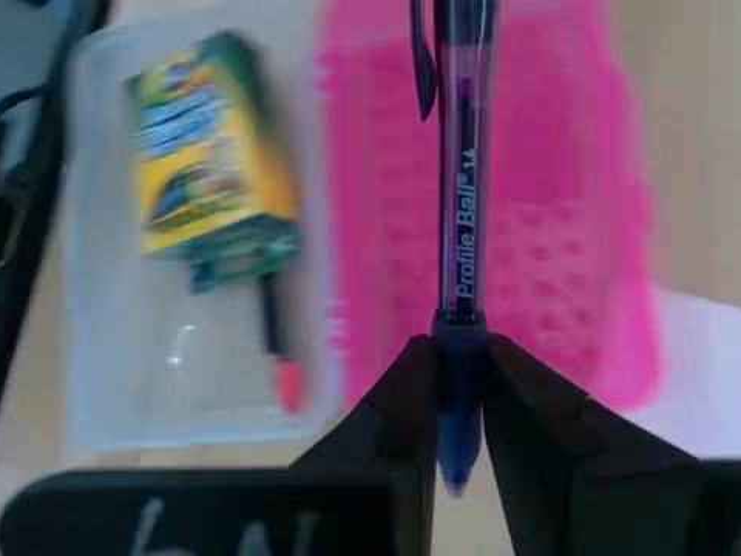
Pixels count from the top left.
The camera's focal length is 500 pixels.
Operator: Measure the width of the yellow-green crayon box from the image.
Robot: ~7.2 cm.
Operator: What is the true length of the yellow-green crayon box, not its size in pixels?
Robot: ~10.1 cm.
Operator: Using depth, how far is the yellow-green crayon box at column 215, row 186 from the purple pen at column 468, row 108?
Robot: ~17.8 cm.
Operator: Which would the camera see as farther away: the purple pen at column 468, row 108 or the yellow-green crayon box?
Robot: The yellow-green crayon box.
